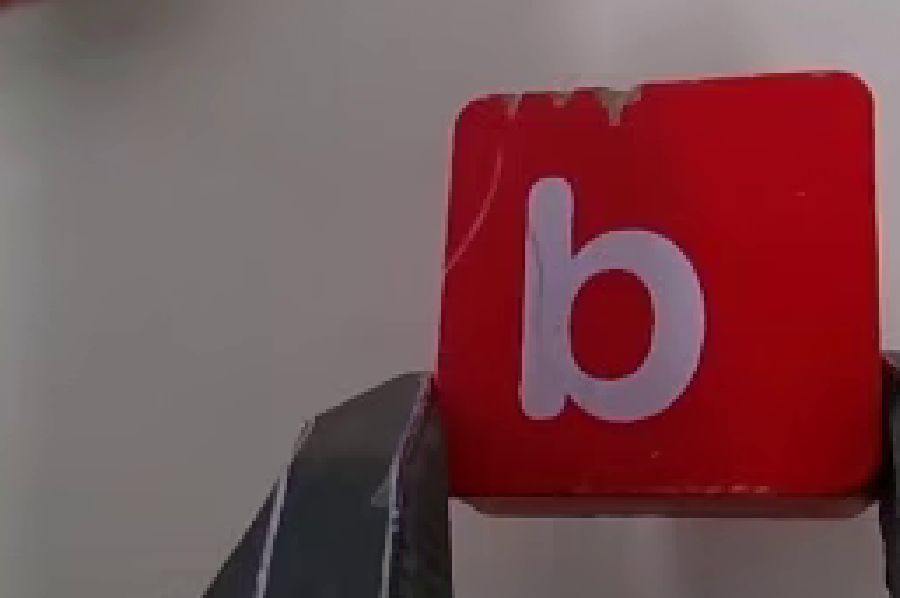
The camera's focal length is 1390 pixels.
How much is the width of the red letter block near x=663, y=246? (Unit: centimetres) 3.2 centimetres
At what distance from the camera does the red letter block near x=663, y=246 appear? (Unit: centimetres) 10.4 centimetres
